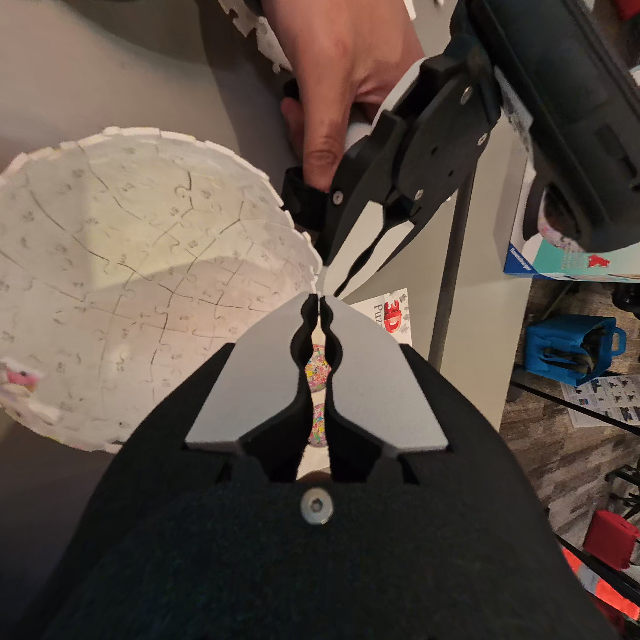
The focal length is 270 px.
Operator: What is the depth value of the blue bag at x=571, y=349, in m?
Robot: about 1.425 m
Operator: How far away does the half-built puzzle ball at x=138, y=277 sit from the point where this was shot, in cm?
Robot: about 16.1 cm
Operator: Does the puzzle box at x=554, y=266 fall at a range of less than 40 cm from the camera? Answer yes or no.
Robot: yes
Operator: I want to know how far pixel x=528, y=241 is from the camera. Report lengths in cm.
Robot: about 32.1 cm
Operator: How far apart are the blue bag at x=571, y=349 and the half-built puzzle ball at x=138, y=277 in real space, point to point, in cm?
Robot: about 192.7 cm
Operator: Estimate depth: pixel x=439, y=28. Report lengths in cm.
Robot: about 24.1 cm
